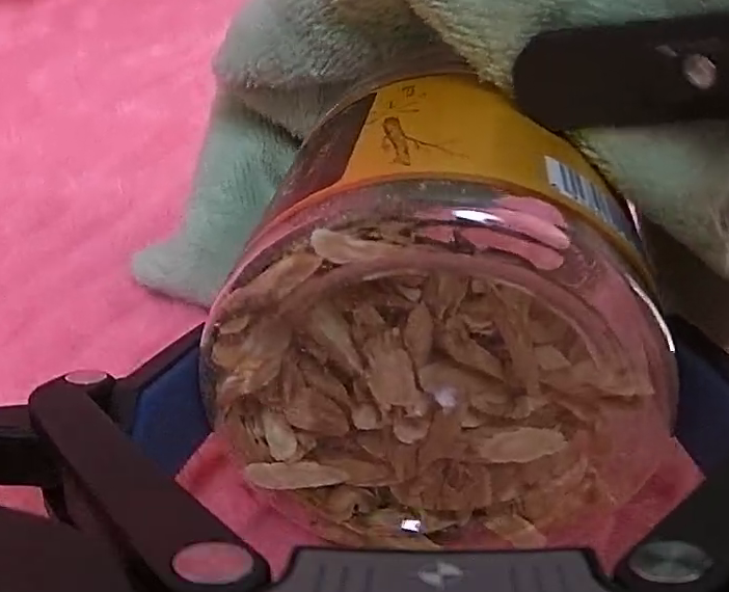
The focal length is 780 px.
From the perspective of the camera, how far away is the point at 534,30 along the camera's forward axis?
124 mm

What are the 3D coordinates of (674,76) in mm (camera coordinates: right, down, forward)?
(47, -33, 110)

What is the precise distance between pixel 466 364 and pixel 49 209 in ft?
0.65

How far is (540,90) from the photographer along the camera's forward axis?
0.413ft

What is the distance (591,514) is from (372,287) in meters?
0.05

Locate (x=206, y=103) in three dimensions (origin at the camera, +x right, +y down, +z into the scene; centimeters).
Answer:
(-7.1, -8.3, 33.9)

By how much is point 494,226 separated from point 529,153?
0.02m

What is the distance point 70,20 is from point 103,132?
6.42 inches

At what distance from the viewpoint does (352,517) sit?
5.05 inches

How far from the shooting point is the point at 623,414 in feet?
0.37

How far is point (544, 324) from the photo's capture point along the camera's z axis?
0.11 m

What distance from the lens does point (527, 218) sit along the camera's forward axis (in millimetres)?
105

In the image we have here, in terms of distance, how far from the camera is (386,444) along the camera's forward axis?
121mm

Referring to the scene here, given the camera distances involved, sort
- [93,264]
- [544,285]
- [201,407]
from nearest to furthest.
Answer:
[544,285] → [201,407] → [93,264]

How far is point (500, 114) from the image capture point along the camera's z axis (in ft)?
0.42

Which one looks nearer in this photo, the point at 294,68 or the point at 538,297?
the point at 538,297

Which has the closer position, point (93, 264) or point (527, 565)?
point (527, 565)

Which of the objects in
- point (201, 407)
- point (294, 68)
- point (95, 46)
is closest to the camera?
point (201, 407)

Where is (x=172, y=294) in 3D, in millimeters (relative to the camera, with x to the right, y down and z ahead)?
(-55, 1, 224)

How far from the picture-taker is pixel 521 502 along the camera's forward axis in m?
0.12

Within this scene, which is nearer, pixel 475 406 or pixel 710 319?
pixel 475 406

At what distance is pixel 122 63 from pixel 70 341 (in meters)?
0.21

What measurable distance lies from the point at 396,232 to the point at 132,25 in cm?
37.4
